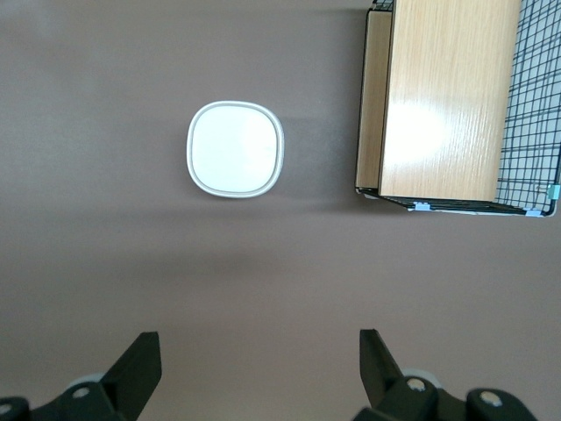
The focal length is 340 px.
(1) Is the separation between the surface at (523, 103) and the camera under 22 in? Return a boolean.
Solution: true
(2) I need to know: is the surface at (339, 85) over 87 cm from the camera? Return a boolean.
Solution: false
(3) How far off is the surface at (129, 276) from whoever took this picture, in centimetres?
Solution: 62.0 cm
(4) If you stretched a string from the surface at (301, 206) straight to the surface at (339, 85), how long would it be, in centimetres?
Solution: 21.9 cm
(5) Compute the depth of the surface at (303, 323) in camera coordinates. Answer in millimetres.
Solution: 634 mm
